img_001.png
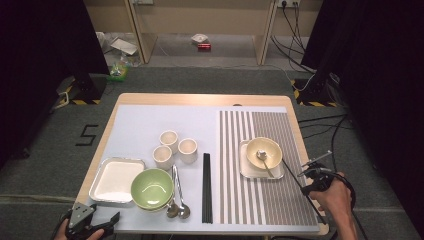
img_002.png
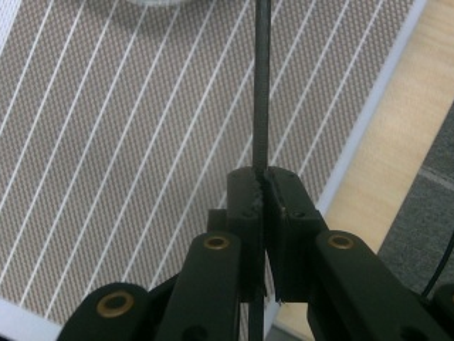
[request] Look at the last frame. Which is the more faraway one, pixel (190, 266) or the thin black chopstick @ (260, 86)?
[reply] thin black chopstick @ (260, 86)
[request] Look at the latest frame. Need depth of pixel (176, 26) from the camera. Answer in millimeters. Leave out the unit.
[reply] 133
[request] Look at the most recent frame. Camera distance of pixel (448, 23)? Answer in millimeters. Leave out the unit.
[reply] 146
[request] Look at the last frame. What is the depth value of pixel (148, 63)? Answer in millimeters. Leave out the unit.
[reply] 134
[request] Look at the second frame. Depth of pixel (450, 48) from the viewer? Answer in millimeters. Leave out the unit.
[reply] 148
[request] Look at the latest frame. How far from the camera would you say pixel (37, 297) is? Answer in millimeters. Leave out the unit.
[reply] 143
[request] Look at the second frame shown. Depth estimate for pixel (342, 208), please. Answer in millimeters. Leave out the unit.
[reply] 154
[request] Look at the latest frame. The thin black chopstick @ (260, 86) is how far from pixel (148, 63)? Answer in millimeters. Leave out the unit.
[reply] 65
